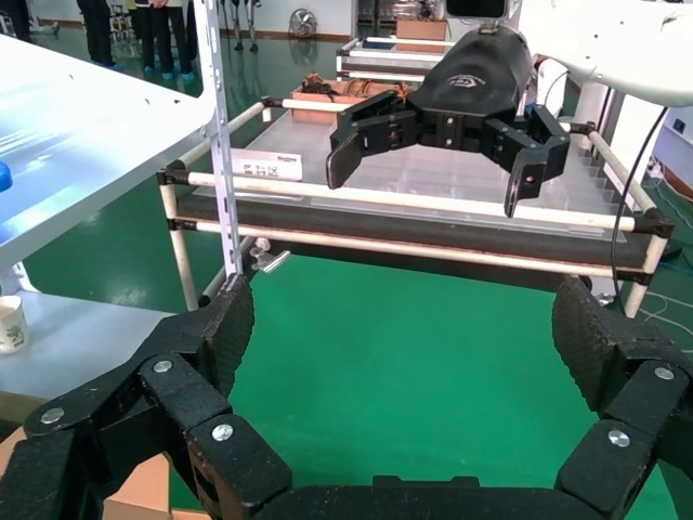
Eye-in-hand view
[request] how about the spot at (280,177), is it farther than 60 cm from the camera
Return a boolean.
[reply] true
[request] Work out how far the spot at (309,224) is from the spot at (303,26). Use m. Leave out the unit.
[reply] 4.830
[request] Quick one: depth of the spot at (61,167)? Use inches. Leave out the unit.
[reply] 19.8
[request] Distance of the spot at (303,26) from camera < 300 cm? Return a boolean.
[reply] false
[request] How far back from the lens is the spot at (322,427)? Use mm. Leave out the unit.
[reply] 563
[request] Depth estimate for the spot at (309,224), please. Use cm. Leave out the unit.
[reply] 108.7
